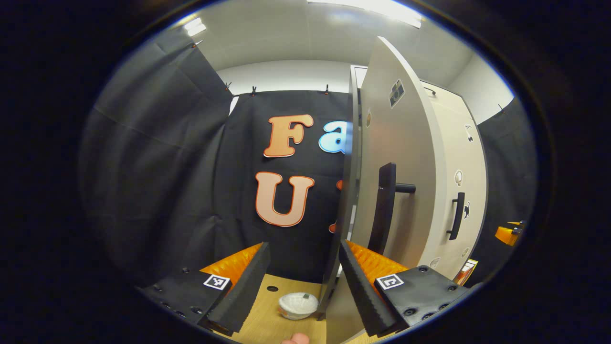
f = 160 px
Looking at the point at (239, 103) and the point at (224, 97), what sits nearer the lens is the point at (224, 97).
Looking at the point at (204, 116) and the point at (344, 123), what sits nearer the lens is the point at (204, 116).
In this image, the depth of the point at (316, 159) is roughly 0.85 m.
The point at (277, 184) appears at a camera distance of 0.84 m.
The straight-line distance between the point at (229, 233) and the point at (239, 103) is 1.03 m.
